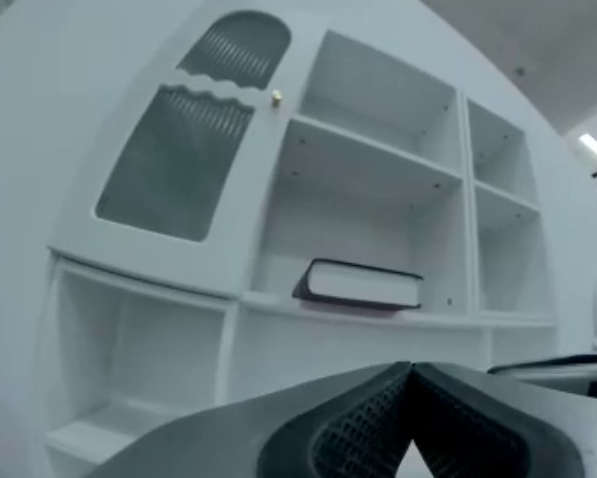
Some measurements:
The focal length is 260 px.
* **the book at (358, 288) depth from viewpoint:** 336 millimeters
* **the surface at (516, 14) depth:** 2198 millimeters
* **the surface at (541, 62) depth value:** 2557 millimeters
